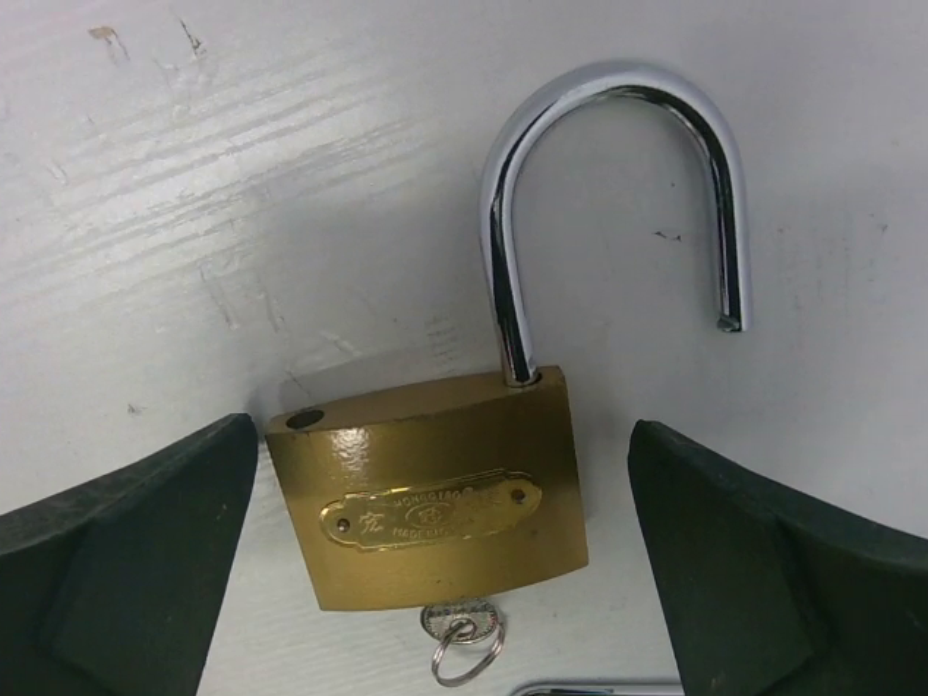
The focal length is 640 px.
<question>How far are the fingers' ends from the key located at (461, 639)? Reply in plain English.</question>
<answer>The straight-line distance between the gripper tips and the key located at (461, 639) is 0.069 m.</answer>
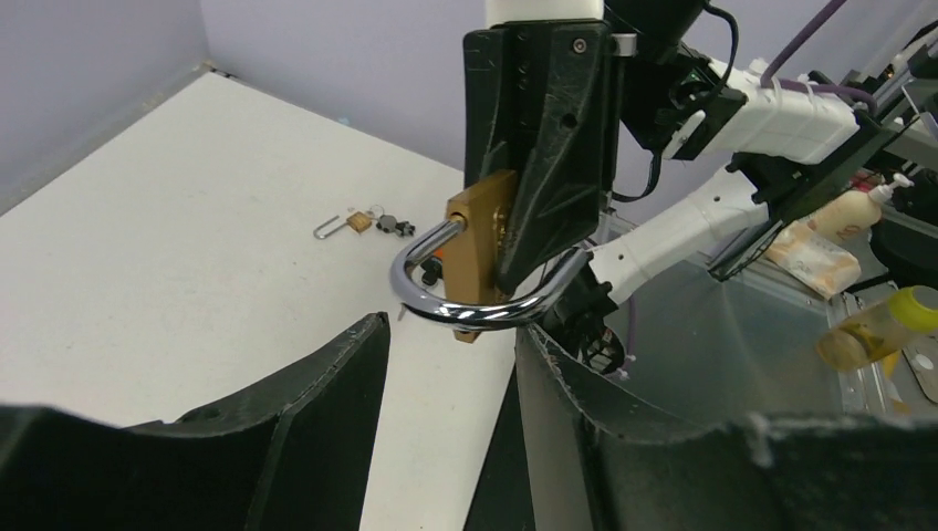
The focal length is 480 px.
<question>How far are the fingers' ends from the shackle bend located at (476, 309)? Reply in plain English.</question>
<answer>The straight-line distance between the gripper tips and the shackle bend located at (476, 309) is 0.014 m.</answer>
